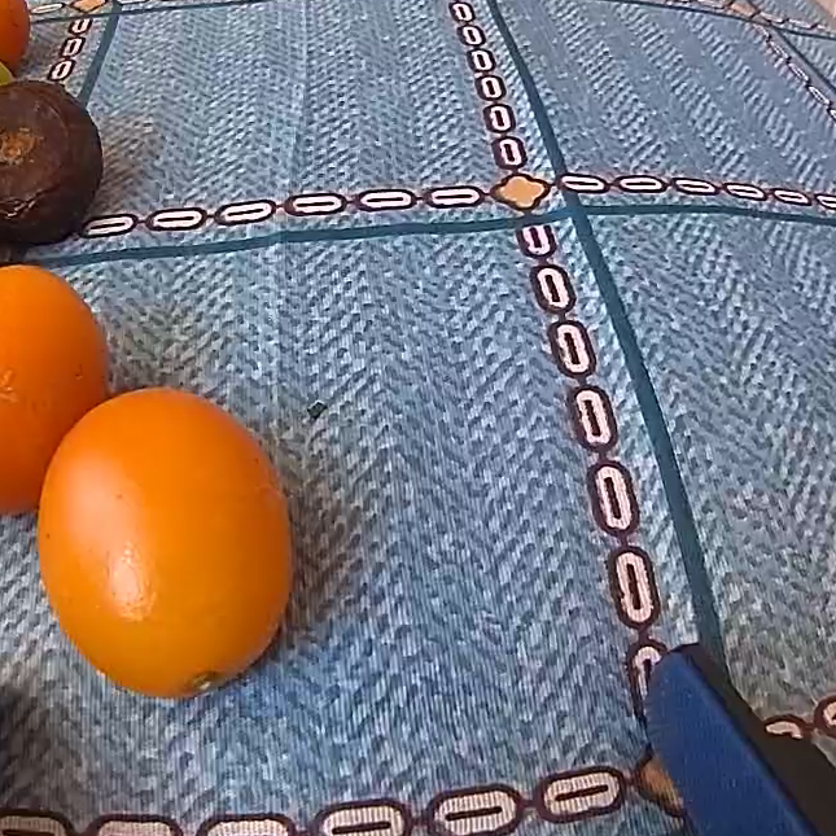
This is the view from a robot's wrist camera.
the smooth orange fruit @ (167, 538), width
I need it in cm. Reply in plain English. About 3.4 centimeters across.
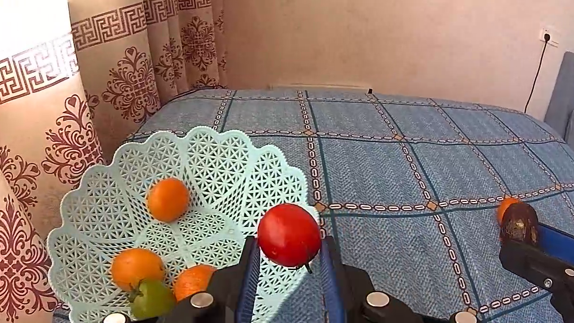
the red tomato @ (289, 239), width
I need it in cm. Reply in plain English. About 2.7 centimeters across.
